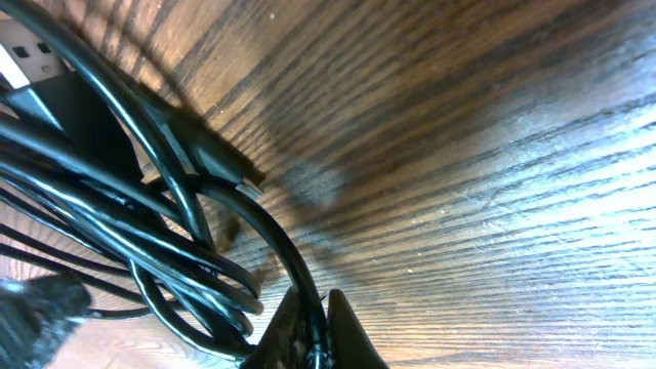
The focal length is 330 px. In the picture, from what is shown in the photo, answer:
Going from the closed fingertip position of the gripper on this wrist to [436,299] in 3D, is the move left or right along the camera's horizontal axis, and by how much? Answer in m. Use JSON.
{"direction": "right", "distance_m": 0.033}

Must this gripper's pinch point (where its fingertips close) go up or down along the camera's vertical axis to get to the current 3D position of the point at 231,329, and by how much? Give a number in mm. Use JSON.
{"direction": "down", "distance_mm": 18}

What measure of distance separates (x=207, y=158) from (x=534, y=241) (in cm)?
7.9

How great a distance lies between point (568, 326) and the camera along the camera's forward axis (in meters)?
0.086

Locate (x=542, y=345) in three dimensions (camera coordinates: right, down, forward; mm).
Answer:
(63, 48, 96)

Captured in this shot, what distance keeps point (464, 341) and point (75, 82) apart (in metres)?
0.136

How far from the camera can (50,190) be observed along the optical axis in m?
0.084

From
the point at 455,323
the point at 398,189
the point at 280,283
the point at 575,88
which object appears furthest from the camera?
the point at 280,283

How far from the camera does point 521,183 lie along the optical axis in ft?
0.205

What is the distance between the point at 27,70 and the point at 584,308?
140mm

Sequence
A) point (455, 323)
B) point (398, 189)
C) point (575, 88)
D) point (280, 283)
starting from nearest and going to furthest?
point (575, 88) < point (398, 189) < point (455, 323) < point (280, 283)

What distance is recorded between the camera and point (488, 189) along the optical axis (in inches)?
2.60

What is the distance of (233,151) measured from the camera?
8.6cm

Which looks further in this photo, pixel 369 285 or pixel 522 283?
pixel 369 285

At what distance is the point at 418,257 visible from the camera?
8.9 centimetres

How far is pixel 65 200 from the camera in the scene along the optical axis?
3.33 inches

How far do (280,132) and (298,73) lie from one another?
16mm

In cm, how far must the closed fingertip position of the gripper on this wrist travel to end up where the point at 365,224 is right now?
2.7

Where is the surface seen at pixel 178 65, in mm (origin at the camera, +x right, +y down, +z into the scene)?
(-32, -26, 73)

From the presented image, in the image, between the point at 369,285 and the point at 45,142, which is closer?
the point at 45,142

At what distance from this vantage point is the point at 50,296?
0.320ft

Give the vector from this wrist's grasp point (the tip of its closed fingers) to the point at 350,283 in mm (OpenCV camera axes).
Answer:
(8, -1, 16)

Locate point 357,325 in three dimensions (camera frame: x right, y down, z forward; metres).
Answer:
(0.007, 0.030, 0.070)

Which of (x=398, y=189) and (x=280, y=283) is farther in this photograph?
(x=280, y=283)

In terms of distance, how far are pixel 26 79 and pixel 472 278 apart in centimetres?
11.6

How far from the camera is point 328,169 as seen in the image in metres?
0.078

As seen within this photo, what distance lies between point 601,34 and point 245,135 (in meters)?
0.067
